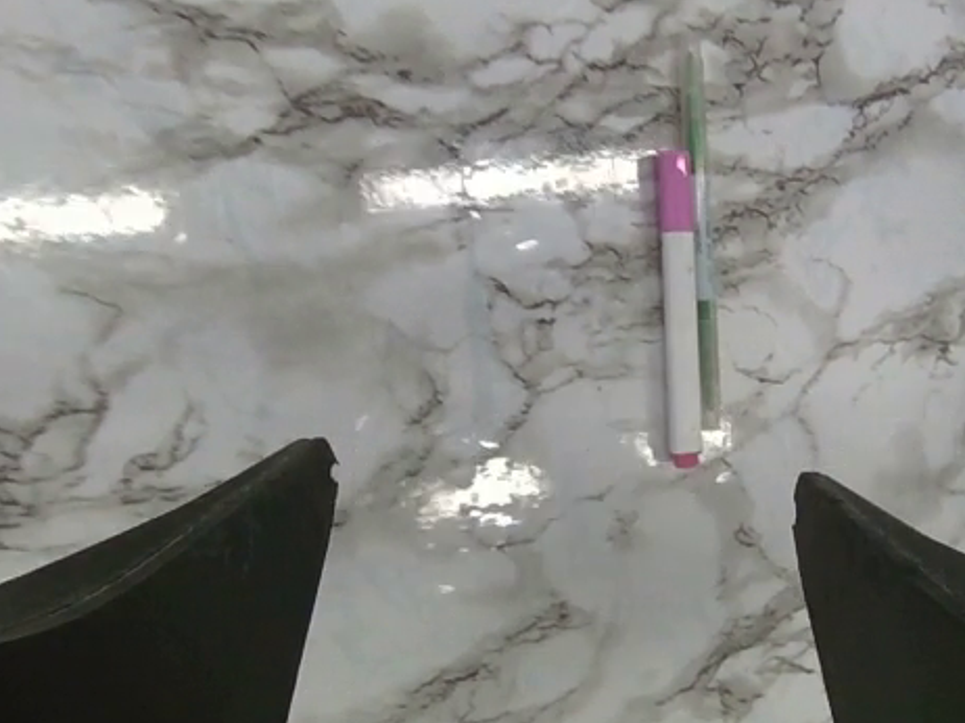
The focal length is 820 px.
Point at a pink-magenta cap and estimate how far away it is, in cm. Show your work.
Pixel: (669, 164)
Edges: (671, 150), (677, 229)
Apparent span = √((677 - 671)² + (229 - 150)²) = 79 px
Actual span ≈ 3.0 cm
Distance = focal length × actual span / apparent span = 820 × 3.0 / 79 = 31.1 cm
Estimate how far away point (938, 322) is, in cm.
39.1
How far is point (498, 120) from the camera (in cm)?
28.7
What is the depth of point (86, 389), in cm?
24.3
